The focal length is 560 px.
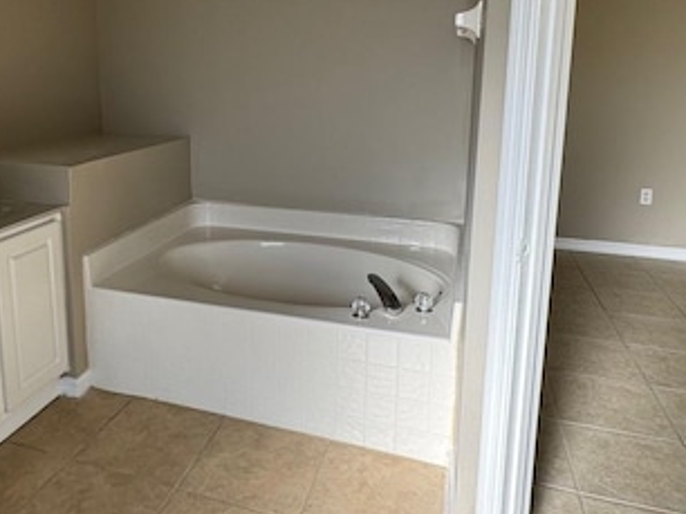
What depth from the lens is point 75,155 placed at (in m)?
2.29

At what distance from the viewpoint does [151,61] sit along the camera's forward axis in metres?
2.91

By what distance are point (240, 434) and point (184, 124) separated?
171 centimetres

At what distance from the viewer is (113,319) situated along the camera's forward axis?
7.38ft

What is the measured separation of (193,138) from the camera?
3047mm

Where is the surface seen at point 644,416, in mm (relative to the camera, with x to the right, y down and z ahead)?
(1077, 549, 2411)

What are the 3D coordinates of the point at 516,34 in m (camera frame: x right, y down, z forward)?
(0.37, -0.49, 1.23)

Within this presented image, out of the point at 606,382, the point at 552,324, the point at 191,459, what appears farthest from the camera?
the point at 552,324

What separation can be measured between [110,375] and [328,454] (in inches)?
37.5

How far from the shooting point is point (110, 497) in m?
1.81

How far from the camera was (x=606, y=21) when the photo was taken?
3838mm

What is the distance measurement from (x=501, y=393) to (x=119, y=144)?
211 cm

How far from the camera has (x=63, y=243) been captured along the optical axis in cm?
207

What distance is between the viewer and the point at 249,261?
2.93m

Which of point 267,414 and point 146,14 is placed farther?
point 146,14

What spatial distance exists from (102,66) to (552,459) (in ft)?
9.29

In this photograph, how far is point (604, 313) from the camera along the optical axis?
10.9 ft

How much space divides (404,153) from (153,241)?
1337mm

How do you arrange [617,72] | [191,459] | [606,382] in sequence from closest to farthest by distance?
[191,459], [606,382], [617,72]

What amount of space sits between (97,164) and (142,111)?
3.00 feet

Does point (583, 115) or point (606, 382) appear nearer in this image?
point (606, 382)

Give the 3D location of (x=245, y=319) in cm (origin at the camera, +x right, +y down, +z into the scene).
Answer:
(-38, 22, 212)
